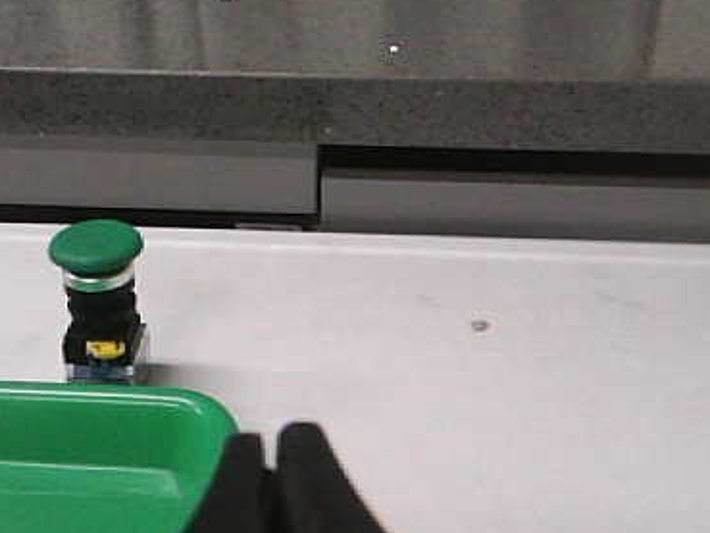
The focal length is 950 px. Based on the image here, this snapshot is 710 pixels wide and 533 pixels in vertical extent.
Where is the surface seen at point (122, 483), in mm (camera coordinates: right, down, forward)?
(-91, 85, 365)

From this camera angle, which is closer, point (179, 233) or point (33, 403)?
point (33, 403)

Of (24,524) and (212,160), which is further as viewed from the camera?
(212,160)

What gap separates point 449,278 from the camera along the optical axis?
0.51 m

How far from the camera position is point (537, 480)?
0.38m

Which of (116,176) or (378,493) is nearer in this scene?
(378,493)

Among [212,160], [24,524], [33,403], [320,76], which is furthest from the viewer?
[212,160]

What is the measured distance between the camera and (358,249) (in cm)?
53.7

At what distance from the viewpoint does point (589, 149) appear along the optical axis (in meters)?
0.51

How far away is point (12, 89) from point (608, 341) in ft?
1.10

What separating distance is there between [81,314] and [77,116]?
0.17m

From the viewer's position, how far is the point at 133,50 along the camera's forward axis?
0.53 meters

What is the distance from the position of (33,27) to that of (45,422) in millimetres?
300

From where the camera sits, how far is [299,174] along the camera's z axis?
546 millimetres

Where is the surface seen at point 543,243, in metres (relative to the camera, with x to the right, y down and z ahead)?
(0.106, -0.013, 0.549)

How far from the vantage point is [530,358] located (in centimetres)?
45.0

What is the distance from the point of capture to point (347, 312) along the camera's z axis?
0.48 meters

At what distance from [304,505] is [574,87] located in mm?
436

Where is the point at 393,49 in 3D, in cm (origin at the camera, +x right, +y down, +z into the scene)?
(2.2, -12.4, 54.3)

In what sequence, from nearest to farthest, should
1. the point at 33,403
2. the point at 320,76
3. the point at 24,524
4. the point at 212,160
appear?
the point at 24,524
the point at 33,403
the point at 320,76
the point at 212,160

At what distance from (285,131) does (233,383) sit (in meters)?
0.15

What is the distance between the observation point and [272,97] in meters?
0.50
